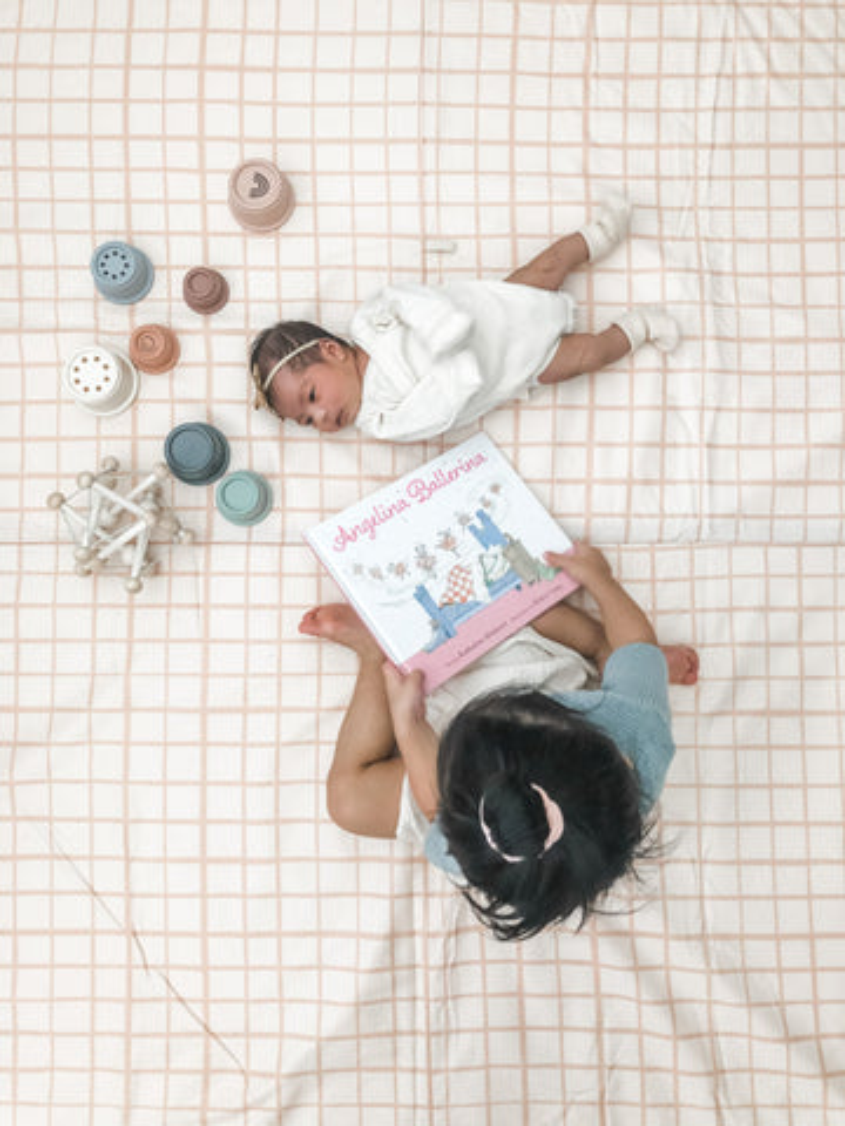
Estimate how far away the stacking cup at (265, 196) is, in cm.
113.8
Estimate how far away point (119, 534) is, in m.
1.106
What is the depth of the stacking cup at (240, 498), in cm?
112.6
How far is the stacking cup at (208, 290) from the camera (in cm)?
113.6
